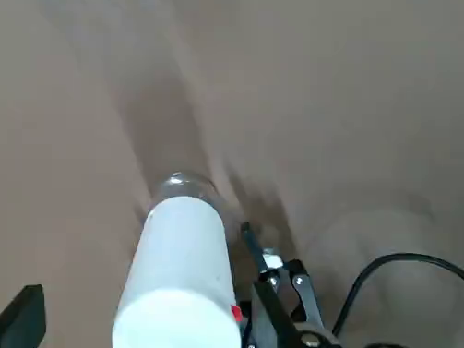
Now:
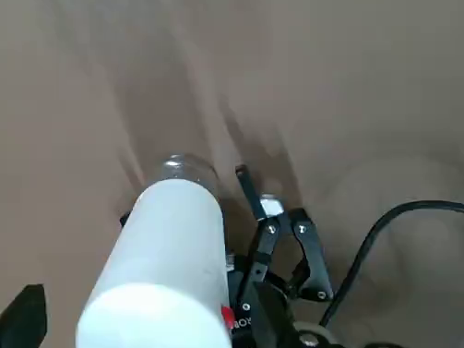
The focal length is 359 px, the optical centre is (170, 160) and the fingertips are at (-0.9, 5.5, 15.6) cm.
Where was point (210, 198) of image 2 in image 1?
[214, 212]
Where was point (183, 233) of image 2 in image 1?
[194, 245]
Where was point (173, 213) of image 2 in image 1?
[184, 228]
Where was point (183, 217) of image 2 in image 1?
[193, 231]
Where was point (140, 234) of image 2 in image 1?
[158, 246]
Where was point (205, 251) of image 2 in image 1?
[214, 260]
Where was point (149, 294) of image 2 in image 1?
[173, 297]
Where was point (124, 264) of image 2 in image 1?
[149, 273]
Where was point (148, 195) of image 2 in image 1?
[159, 210]
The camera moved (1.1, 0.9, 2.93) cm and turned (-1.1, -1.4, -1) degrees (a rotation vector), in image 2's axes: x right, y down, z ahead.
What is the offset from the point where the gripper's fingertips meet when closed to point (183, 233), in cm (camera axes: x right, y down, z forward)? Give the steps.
Same point in image 1: (194, 245)
Lens distortion: small
Corrected for the turn = (194, 245) rotated by (1.1, 1.4, 1) degrees = (201, 238)
Parallax in x = 201 − 183 = 18 px
Pixels from centre = 201 − 170 = 31 px
Depth = (focal length × move right − pixels from centre × move ahead) / parallax = (359 × 1.1 − 31 × 2.93) / 18 = (394.9 − 90.83) / 18 = 304.07 / 18 = 16.9 cm
Right of the camera = (x − centre x) × depth / focal length = (183 − 170) × 16.9 / 359 = 0.6 cm
Down from the camera = (y − centre y) × depth / focal length = (233 − 160) × 16.9 / 359 = 3.4 cm
Offset = (right, down, depth) − fingertips = (0.6, 3.4, 16.9) − (-0.9, 5.5, 15.6) = (1.5, -2.1, 1.3) cm
Would closing now pinch that exact spot? no
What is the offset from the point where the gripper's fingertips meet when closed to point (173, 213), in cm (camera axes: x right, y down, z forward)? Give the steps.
Same point in image 1: (184, 228)
Lens distortion: small
Corrected for the turn = (184, 228) rotated by (1.1, 1.4, 1) degrees = (192, 221)
Parallax in x = 192 − 173 = 19 px
Pixels from centre = 192 − 170 = 22 px
Depth = (focal length × move right − pixels from centre × move ahead) / parallax = (359 × 1.1 − 22 × 2.93) / 19 = (394.9 − 64.46) / 19 = 330.44 / 19 = 17.4 cm
Right of the camera = (x − centre x) × depth / focal length = (173 − 170) × 17.4 / 359 = 0.1 cm
Down from the camera = (y − centre y) × depth / focal length = (213 − 160) × 17.4 / 359 = 2.6 cm
Offset = (right, down, depth) − fingertips = (0.1, 2.6, 17.4) − (-0.9, 5.5, 15.6) = (1.0, -2.9, 1.8) cm
Would closing now pinch that exact spot? no
